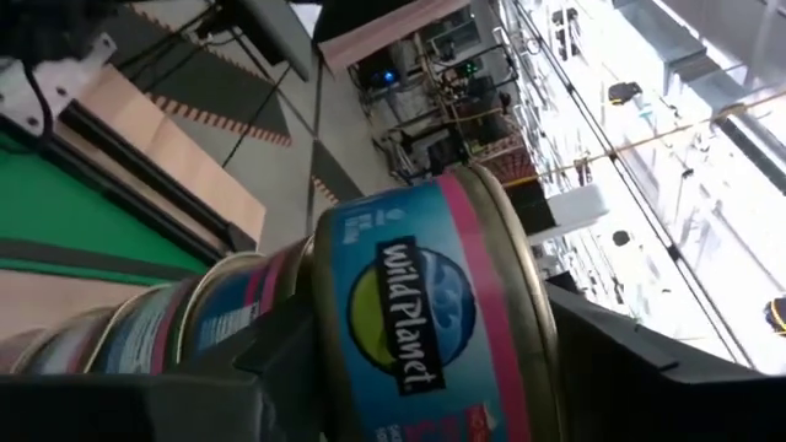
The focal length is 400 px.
Question: The can seen at (437, 330) and the blue-and-red labelled tin seen at (64, 356), which one is more close to the robot fingers?
Answer: can

